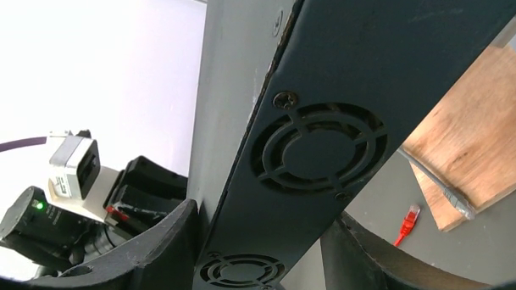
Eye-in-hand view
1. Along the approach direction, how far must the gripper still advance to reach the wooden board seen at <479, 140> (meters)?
about 0.164m
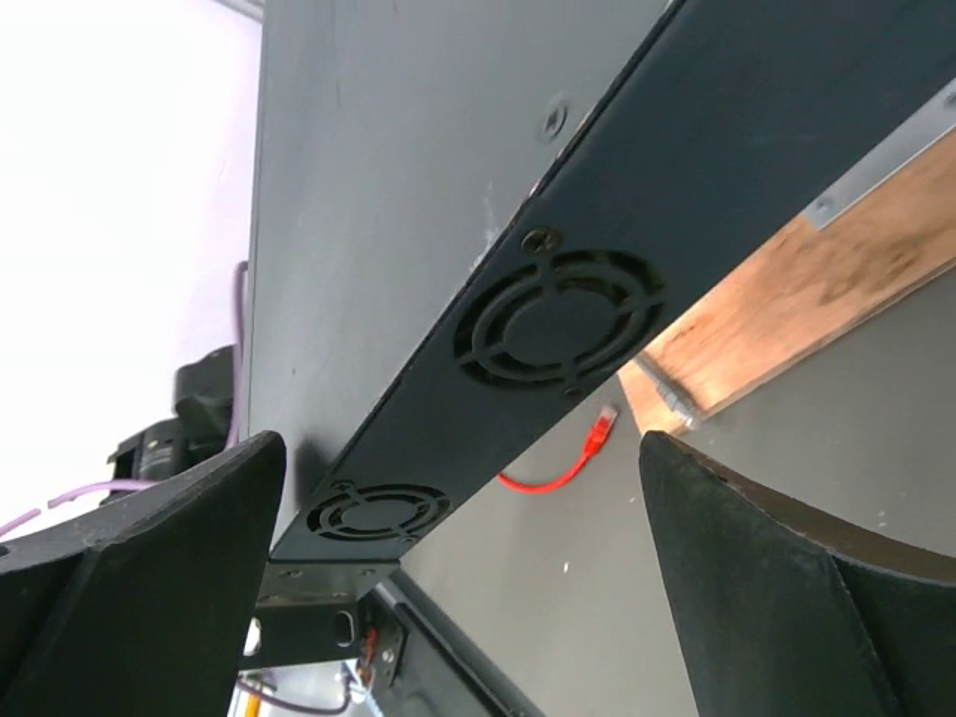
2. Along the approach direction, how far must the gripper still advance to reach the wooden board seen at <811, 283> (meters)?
about 0.182m
